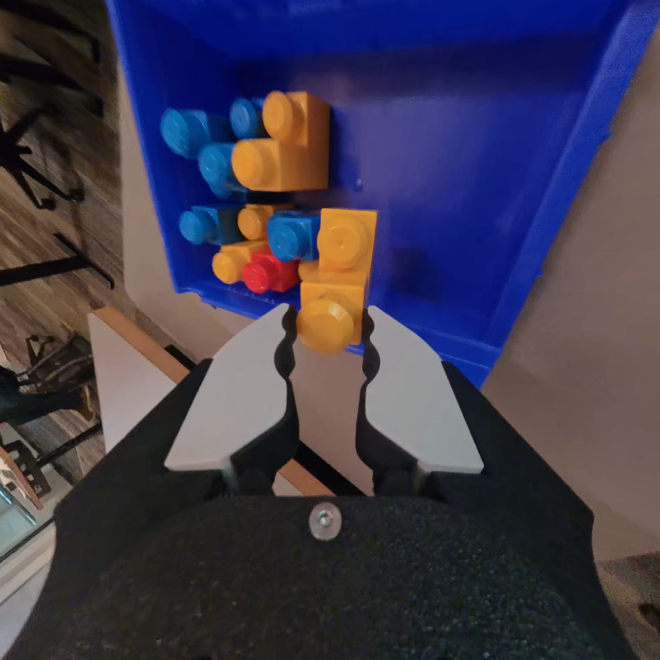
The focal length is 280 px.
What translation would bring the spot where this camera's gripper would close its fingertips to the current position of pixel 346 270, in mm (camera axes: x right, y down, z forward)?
(10, -24, 10)

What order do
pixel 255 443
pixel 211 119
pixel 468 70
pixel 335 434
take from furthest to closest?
pixel 335 434, pixel 211 119, pixel 468 70, pixel 255 443

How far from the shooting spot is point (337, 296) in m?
0.13

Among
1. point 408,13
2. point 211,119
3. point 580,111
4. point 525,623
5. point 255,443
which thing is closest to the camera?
point 525,623

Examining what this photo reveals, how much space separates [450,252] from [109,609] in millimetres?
267

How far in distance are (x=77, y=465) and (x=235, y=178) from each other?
6.49m

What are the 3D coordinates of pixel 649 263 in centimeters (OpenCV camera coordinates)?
(22.1, -4.6, 19.1)

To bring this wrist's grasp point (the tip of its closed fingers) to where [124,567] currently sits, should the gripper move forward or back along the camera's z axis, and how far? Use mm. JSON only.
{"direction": "back", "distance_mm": 100}

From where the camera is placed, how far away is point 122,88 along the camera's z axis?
32.2 centimetres

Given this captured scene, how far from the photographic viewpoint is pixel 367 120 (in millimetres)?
227

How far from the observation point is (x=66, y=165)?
1558 millimetres

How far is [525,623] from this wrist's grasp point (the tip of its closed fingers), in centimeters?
12.0

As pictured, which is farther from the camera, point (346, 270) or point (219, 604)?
point (346, 270)

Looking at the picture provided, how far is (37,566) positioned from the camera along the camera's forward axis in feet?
13.49

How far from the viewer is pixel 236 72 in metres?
0.26

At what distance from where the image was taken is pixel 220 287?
280 millimetres

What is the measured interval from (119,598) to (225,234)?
0.26 m

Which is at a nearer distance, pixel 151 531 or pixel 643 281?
pixel 151 531

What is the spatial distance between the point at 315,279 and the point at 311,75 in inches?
8.15

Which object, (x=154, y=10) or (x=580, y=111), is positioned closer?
(x=580, y=111)

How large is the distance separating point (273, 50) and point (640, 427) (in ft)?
1.44

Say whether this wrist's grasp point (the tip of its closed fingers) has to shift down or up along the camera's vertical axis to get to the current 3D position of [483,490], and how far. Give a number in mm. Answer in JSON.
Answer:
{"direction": "down", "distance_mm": 43}

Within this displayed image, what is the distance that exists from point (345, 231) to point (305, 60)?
0.20 meters

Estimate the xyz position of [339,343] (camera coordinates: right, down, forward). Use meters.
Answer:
(0.004, 0.006, 0.122)

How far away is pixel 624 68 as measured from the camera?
5.13 inches

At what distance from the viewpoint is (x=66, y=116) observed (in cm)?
138.8

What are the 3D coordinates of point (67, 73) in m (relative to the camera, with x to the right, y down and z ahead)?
(-1.197, -1.171, 1.261)
